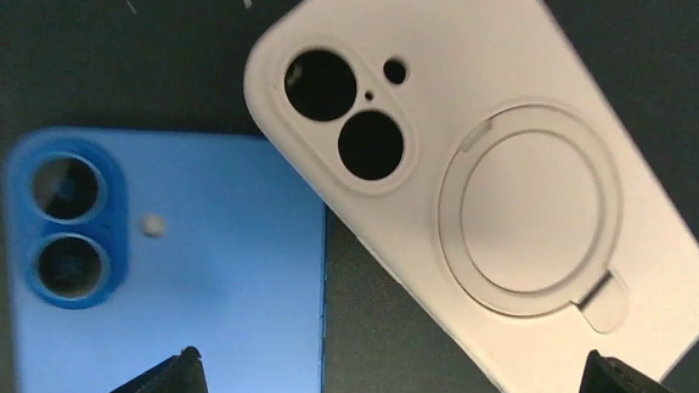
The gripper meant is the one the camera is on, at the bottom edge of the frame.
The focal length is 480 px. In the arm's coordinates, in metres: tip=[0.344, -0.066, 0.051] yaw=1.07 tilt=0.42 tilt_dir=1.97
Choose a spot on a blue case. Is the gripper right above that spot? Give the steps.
Blue case: at (227, 284)
Where the gripper would land: (354, 317)
Error right in the picture ≈ -0.033 m
Error up in the picture ≈ 0.014 m
Picture right, in the arm's axes = (cos(yaw), sin(yaw)) = (cos(1.07), sin(1.07)) = (0.480, 0.877)
Picture up, in the arm's axes = (-sin(yaw), cos(yaw)) = (-0.877, 0.480)
Move = error right * picture right + error up * picture up = -0.033 * (0.480, 0.877) + 0.014 * (-0.877, 0.480) = (-0.028, -0.022) m
New position = tip + move = (0.344, -0.066) + (-0.028, -0.022) = (0.316, -0.088) m
Distance to move = sqrt((-0.028)^2 + (-0.022)^2) = 0.036 m
Lined up (within 0.02 m)? 0.036 >= 0.02, so no
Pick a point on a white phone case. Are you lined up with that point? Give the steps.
White phone case: at (523, 217)
Where the gripper would land: (354, 317)
Error right in the picture ≈ 0.043 m
Error up in the picture ≈ 0.030 m
Picture right, in the arm's axes = (cos(yaw), sin(yaw)) = (cos(1.07), sin(1.07)) = (0.480, 0.877)
Picture up, in the arm's axes = (-sin(yaw), cos(yaw)) = (-0.877, 0.480)
Move = error right * picture right + error up * picture up = 0.043 * (0.480, 0.877) + 0.030 * (-0.877, 0.480) = (-0.006, 0.052) m
New position = tip + move = (0.344, -0.066) + (-0.006, 0.052) = (0.338, -0.014) m
Distance to move = sqrt((-0.006)^2 + 0.052^2) = 0.052 m
Lined up (within 0.02 m)? 0.052 >= 0.02, so no
